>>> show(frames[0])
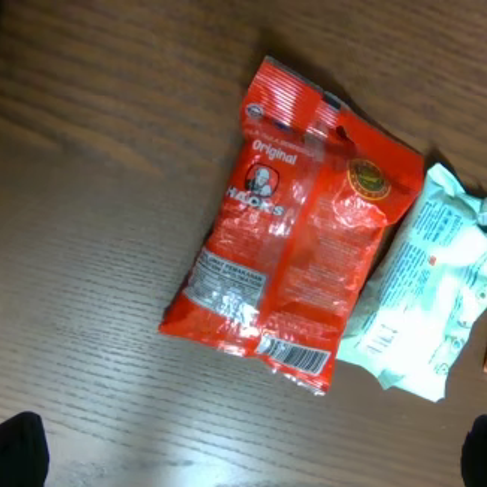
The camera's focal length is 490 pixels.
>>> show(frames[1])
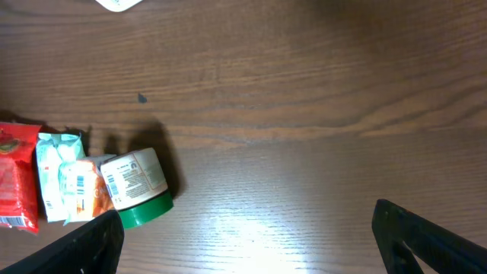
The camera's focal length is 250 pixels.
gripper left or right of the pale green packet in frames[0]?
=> Left.
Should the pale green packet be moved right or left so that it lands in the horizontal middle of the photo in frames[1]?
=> Right.
